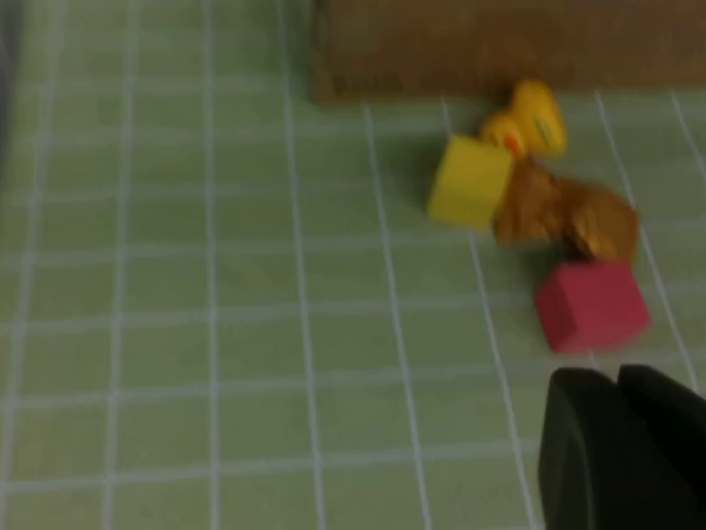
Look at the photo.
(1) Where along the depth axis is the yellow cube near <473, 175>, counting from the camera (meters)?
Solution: Approx. 0.432m.
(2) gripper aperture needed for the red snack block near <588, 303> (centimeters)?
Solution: Approx. 5.1cm.
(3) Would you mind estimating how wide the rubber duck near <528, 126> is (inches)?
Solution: Approx. 1.6in.
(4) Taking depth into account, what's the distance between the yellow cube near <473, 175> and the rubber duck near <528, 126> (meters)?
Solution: Approx. 0.054m.
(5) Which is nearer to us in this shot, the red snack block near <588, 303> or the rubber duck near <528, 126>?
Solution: The red snack block.
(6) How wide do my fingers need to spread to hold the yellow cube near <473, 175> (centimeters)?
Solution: Approx. 3.7cm.
